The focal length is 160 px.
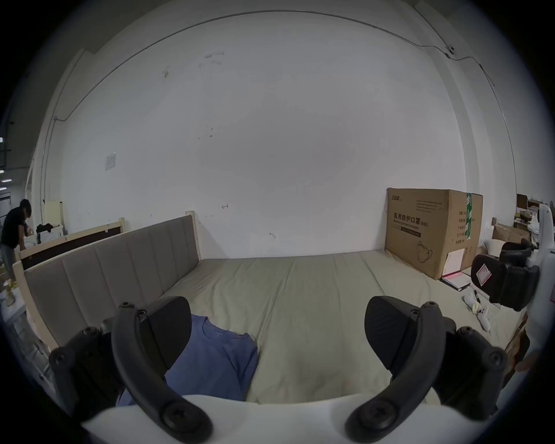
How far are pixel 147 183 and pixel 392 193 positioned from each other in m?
2.02

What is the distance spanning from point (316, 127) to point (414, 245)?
1.05 m

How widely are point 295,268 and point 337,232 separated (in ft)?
1.43

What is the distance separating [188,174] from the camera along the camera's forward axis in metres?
1.10

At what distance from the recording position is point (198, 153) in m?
1.08

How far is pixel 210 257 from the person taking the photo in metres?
1.21

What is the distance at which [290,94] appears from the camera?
98.4 centimetres

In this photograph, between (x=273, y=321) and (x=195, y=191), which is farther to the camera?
(x=195, y=191)

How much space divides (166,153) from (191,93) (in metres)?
0.57

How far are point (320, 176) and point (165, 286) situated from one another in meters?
1.19

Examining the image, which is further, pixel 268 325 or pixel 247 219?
pixel 247 219

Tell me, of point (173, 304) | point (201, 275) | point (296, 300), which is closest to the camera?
point (173, 304)

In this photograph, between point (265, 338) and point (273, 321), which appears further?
point (273, 321)

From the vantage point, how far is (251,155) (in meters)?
1.08

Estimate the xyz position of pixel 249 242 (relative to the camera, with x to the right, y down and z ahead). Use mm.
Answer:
(-203, 145, 1181)

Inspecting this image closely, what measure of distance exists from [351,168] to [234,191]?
860mm

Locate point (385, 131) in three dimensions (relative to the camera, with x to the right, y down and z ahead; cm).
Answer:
(85.8, -73.0, 99.5)

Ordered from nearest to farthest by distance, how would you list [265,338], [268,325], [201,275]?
[265,338] < [268,325] < [201,275]

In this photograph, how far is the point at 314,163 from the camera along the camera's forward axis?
1.08 meters

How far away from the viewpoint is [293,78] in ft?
3.13

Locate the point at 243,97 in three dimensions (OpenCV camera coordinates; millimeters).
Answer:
(-261, -948, 996)

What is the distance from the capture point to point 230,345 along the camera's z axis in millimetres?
408

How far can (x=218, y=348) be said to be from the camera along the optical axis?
39.3 cm
